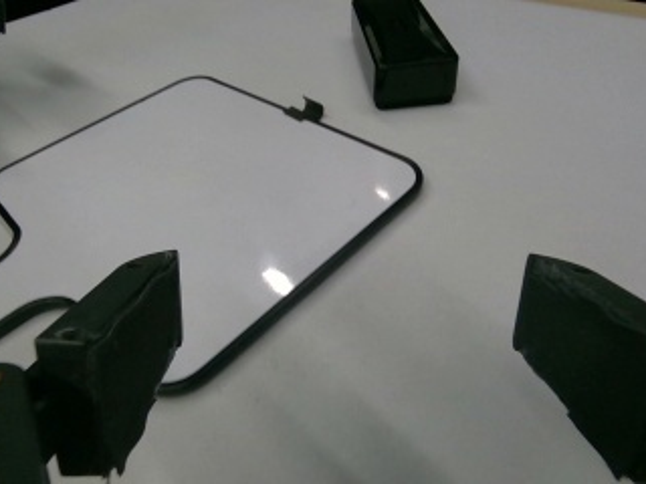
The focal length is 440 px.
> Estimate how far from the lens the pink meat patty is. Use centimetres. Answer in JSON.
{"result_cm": null}
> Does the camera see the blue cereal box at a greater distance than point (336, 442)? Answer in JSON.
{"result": null}
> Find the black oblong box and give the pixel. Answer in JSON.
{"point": [402, 51]}
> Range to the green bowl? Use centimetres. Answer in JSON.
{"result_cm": null}
